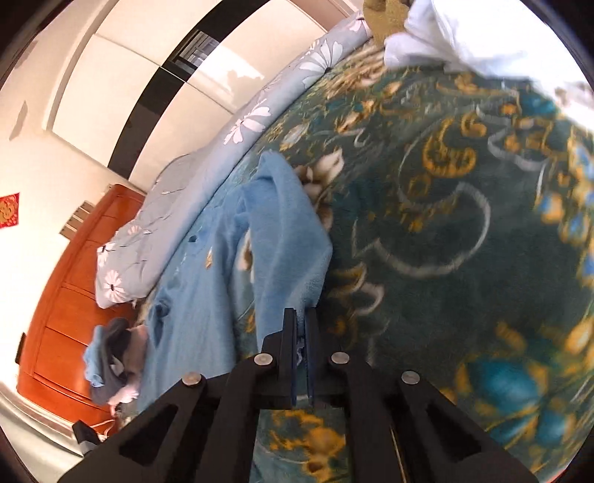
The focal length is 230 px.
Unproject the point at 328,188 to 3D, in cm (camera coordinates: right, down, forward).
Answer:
(3.1, -6.2, 20.4)

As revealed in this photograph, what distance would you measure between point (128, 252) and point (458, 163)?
1.21 metres

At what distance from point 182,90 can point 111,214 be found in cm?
109.5

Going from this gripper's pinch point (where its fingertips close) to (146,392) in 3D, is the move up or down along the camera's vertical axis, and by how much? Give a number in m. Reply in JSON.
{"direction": "down", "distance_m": 0.303}

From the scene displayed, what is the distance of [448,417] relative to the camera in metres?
0.04

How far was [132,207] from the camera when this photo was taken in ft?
4.64

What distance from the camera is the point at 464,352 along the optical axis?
74 mm

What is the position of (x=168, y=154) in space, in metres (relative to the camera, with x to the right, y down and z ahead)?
(-1.094, -0.873, 1.606)

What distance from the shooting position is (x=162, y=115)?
136.7 cm

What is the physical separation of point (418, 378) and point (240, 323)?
0.18 meters

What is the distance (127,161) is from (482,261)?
2.37 m

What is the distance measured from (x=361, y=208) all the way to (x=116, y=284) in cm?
111.3

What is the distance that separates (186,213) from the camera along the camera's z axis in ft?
2.15

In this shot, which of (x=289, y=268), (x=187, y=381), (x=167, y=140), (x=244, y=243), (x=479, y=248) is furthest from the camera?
(x=167, y=140)

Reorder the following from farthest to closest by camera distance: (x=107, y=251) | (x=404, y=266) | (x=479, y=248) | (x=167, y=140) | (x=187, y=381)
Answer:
(x=167, y=140) > (x=107, y=251) > (x=404, y=266) > (x=479, y=248) > (x=187, y=381)

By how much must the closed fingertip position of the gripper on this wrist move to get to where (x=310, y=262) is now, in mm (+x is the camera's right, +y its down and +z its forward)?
(10, -31, 31)

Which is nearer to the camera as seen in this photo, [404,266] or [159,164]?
[404,266]

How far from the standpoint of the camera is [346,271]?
14.8 centimetres

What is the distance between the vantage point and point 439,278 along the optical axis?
9.9 cm

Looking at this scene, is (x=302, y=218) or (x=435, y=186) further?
(x=302, y=218)

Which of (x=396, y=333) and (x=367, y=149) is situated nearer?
(x=396, y=333)

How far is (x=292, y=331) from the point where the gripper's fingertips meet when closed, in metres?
0.03

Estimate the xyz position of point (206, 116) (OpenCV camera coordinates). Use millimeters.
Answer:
(-706, -1106, 1466)

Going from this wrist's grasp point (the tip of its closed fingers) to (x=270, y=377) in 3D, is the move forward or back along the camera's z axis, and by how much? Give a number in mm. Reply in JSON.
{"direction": "back", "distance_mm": 56}

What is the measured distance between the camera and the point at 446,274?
0.318 feet

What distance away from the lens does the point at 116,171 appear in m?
1.57

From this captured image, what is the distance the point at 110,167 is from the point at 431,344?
98.51 inches
